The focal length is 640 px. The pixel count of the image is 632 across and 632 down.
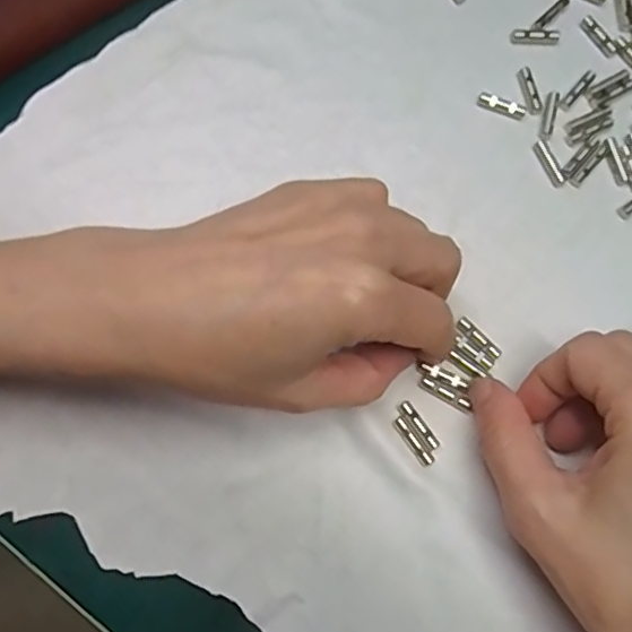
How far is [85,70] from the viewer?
0.877 feet

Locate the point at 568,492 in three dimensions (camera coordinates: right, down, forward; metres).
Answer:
(0.078, 0.054, 0.197)

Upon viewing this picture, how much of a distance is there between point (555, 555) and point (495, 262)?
112 millimetres

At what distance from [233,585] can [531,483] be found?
0.109m

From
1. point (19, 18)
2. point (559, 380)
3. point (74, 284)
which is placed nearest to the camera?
point (74, 284)

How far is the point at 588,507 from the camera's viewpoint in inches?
7.41

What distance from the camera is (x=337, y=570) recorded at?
229 millimetres

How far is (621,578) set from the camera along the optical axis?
17.8 cm

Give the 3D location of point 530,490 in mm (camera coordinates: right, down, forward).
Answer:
(67, 54, 198)

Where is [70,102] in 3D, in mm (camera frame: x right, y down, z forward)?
(-102, -89, 263)

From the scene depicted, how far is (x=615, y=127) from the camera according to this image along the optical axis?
0.262 meters

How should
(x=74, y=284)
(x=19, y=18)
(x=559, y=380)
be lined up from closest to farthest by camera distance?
(x=74, y=284), (x=559, y=380), (x=19, y=18)

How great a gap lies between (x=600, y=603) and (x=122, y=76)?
259 mm

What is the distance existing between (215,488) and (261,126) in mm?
146

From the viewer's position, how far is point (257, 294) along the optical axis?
7.02 inches

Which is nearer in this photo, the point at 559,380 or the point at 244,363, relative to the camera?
the point at 244,363

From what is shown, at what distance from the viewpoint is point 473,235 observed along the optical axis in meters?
0.254

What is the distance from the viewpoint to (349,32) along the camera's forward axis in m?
0.273

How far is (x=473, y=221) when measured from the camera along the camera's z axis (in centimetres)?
25.6

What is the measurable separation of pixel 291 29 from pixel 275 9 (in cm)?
1.2

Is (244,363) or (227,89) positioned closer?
(244,363)

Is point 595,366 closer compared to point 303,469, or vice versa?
point 595,366

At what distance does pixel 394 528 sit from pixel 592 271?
128 mm
